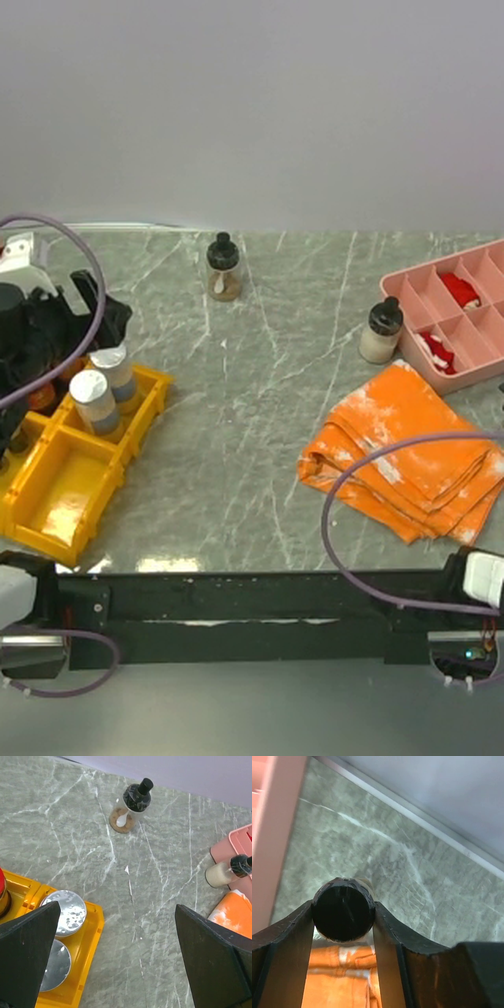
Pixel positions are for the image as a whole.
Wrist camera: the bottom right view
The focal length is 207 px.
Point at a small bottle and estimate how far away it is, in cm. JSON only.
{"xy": [343, 907], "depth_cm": 13.0}
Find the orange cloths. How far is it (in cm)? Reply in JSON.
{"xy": [336, 976], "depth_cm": 21.1}
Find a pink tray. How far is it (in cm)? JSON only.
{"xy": [267, 834], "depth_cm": 19.7}
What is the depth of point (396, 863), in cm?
24.6
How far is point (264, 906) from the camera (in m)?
0.23
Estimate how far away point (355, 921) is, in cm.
13.0
